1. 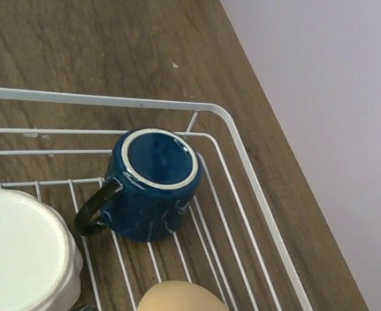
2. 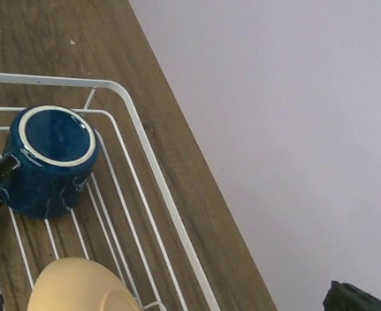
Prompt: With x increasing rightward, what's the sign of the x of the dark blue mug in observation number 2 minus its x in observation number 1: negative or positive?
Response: negative

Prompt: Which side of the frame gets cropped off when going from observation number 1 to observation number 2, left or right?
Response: left

